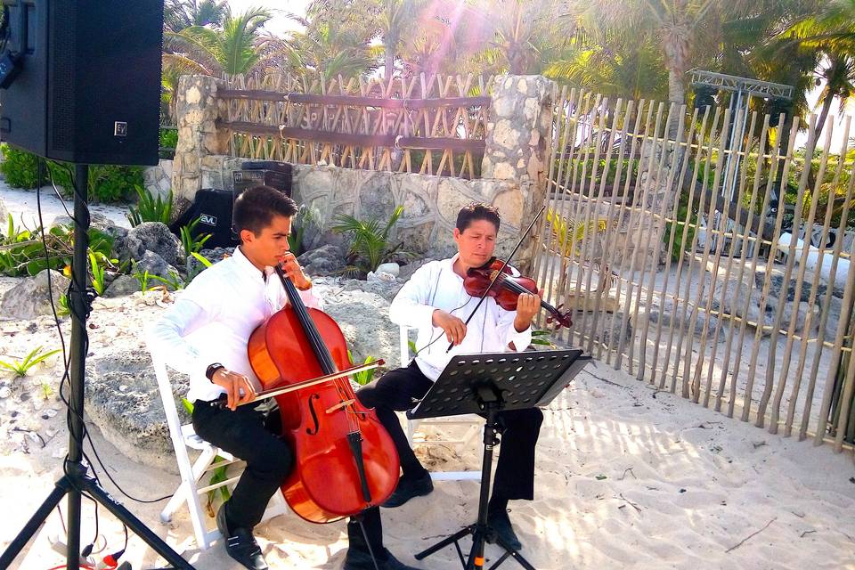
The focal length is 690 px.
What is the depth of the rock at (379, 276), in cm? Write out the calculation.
Edges: (366, 276), (395, 277)
Actual size ≈ 28.0 cm
Size in pixels = √((395 − 366)² + (277 − 276)²) = 29 px
Distance from the camera = focal length × actual size ÷ size in pixels = 690 × 28.0 ÷ 29 = 666.2 cm
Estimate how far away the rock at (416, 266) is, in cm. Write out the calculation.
Edges: (399, 277), (434, 259)
Actual size ≈ 39.9 cm
Size in pixels = √((434 − 399)² + (277 − 259)²) = 39 px
Distance from the camera = focal length × actual size ÷ size in pixels = 690 × 39.9 ÷ 39 = 705.9 cm
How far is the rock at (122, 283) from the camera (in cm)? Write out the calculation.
Edges: (104, 291), (147, 281)
Actual size ≈ 35.6 cm
Size in pixels = √((147 − 104)² + (291 − 281)²) = 44 px
Distance from the camera = focal length × actual size ÷ size in pixels = 690 × 35.6 ÷ 44 = 558.3 cm
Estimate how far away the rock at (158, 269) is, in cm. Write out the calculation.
Edges: (135, 265), (181, 279)
Actual size ≈ 43.1 cm
Size in pixels = √((181 − 135)² + (279 − 265)²) = 48 px
Distance from the camera = focal length × actual size ÷ size in pixels = 690 × 43.1 ÷ 48 = 619.6 cm
